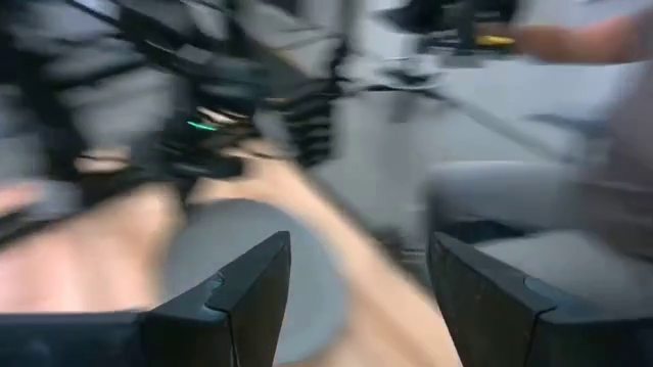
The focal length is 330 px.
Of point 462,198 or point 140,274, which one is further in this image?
point 462,198

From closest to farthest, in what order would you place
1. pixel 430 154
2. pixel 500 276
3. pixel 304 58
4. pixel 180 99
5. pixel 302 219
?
pixel 500 276 → pixel 180 99 → pixel 302 219 → pixel 430 154 → pixel 304 58

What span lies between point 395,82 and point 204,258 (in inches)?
93.06

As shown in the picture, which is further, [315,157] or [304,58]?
[304,58]

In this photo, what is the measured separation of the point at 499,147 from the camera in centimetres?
210.4

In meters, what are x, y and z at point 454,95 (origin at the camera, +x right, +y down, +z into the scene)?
(0.969, -0.665, 2.496)

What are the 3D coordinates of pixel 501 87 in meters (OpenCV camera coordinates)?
(1.343, -0.737, 2.520)

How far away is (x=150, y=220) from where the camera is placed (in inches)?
23.83

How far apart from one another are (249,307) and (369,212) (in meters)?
1.674

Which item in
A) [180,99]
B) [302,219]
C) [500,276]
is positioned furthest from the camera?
[302,219]

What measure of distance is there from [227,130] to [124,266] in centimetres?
36.7

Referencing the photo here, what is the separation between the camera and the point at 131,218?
1.994 feet

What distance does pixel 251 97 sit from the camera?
1.388 ft

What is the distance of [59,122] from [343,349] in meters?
0.557

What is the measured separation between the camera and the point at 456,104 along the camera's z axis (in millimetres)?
2439

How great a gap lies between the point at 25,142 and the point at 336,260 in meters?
0.520

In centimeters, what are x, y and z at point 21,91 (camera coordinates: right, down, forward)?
(-43.5, -13.1, 47.6)

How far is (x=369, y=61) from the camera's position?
2894mm

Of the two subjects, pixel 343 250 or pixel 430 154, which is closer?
pixel 343 250

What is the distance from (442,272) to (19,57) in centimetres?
62.2

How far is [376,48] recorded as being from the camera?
309.9 cm

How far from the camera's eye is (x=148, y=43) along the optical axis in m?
0.383

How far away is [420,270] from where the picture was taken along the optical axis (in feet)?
1.731
